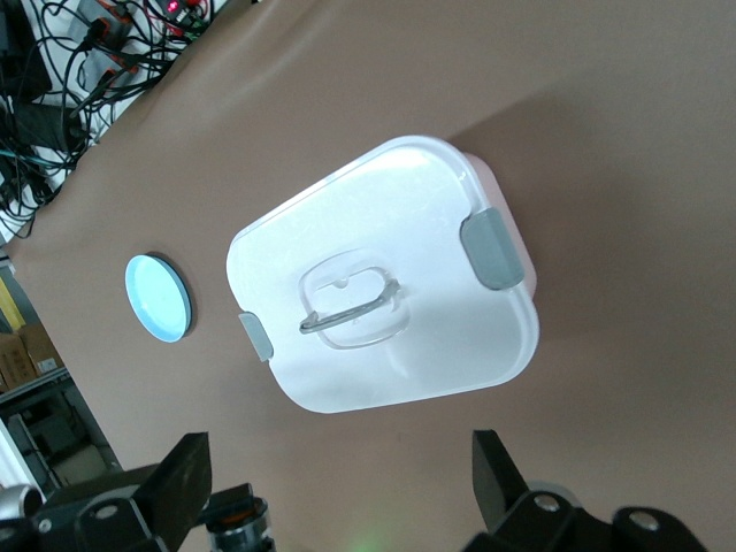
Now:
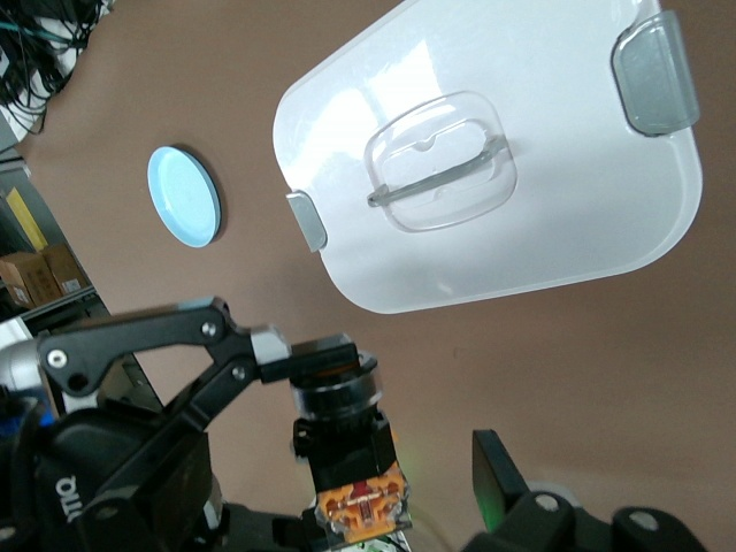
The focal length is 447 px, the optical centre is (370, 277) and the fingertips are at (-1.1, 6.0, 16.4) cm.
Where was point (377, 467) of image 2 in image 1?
out of view
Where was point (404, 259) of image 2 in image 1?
[334, 370]
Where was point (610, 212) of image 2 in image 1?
[475, 341]
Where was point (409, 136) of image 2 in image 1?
[330, 275]
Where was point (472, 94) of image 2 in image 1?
[371, 250]
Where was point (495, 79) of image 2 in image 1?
[386, 242]
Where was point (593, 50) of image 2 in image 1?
[448, 229]
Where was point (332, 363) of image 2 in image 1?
[236, 511]
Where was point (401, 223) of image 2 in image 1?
[330, 340]
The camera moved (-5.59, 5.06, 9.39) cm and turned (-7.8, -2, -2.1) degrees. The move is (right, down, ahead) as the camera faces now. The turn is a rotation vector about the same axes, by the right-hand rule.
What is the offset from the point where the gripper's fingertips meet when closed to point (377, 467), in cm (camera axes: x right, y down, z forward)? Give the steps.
Match in image 1: out of view, so can't triangulate
Depth by eye ≈ 15.6 cm
Right of the camera = (x − centre x) × depth ÷ focal length = (377 − 370) × 15.6 ÷ 447 = 0.2 cm
Down from the camera = (y − centre y) × depth ÷ focal length = (467 − 277) × 15.6 ÷ 447 = 6.6 cm
From the fingertips = (right, down, depth) − fingertips = (0.2, 6.6, 15.6) − (-1.1, 6.0, 16.4) = (1.3, 0.6, -0.8) cm
If I closed now, would that point be between the fingertips? yes
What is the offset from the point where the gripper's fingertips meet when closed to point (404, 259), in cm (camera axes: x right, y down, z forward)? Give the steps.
Match in image 1: (334, 370)
Lens distortion: small
Without the rotation = (334, 370) rotated by (7.8, 2, 2.1) degrees = (348, 307)
Shift in x = 348 − 404 = -56 px
Pixels from centre = 348 − 370 = -22 px
Depth = (focal length × move right − pixels from centre × move ahead) ÷ shift = (447 × (-5.59) − (-22) × 9.39) ÷ (-56) = (-2498.73 − (-206.58)) ÷ (-56) = -2292.15 ÷ (-56) = 40.9 cm
Right of the camera = (x − centre x) × depth ÷ focal length = (404 − 370) × 40.9 ÷ 447 = 3.1 cm
Down from the camera = (y − centre y) × depth ÷ focal length = (259 − 277) × 40.9 ÷ 447 = -1.6 cm
From the fingertips = (right, down, depth) − fingertips = (3.1, -1.6, 40.9) − (-1.1, 6.0, 16.4) = (4.2, -7.6, 24.5) cm
If I closed now, would that point be between the fingertips? no
